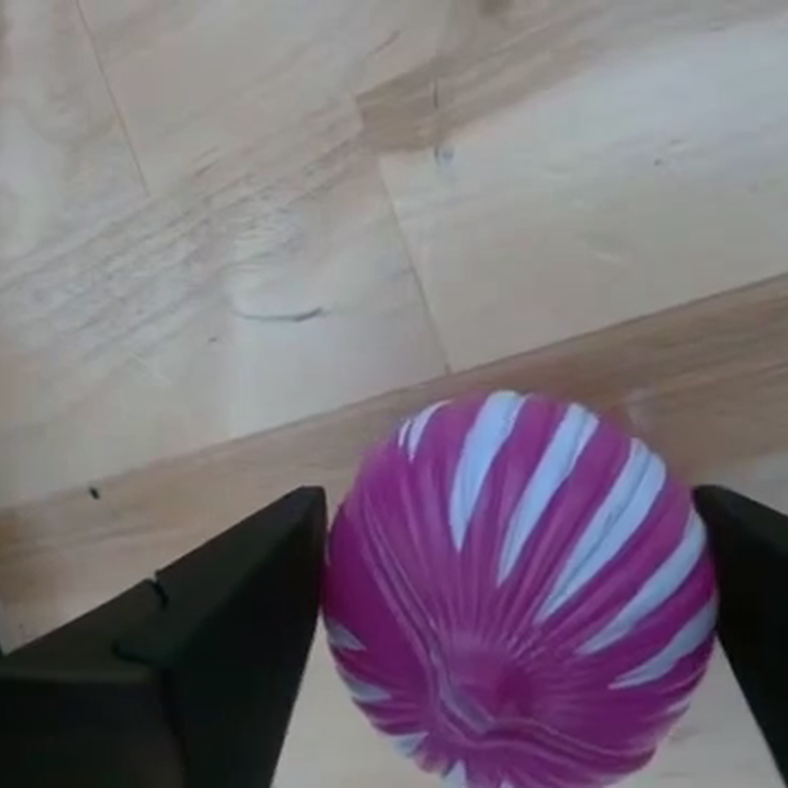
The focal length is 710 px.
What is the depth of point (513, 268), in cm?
11.1
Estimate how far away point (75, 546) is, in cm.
14.8
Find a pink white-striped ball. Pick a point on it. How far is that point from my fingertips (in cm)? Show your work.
Where the fingertips would meet: at (515, 525), depth ≈ 11.0 cm
Pink white-striped ball: at (519, 594), depth ≈ 8.0 cm
Ahead = object depth - fingertip depth = 8.0 - 11.0 = -3.0 cm
Right of the fingertips ≈ -0.2 cm
Down from the fingertips ≈ 0.3 cm
Distance = sqrt(ahead^2 + right^2 + down^2) = sqrt((-3.0)^2 + (-0.2)^2 + 0.3^2) = 3.0 cm
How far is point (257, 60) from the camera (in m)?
0.11
